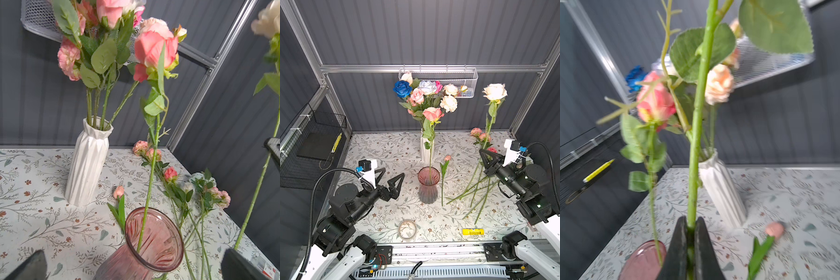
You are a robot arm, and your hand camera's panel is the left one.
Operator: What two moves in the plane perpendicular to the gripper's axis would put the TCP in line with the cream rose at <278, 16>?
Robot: Right 25.2 cm / up 15.4 cm.
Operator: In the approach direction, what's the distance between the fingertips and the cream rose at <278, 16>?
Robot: 30.9 cm.
